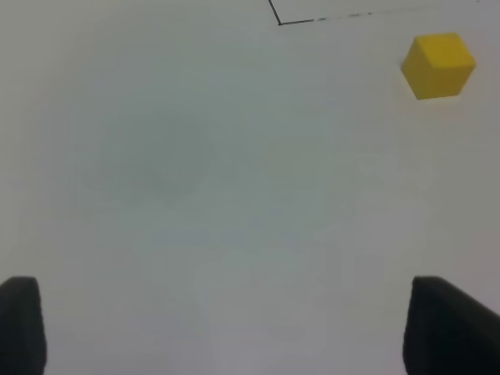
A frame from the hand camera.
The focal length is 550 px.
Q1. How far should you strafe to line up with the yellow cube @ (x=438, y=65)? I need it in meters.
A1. right 0.184

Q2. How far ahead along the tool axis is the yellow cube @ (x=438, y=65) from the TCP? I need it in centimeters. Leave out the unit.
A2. 35.0

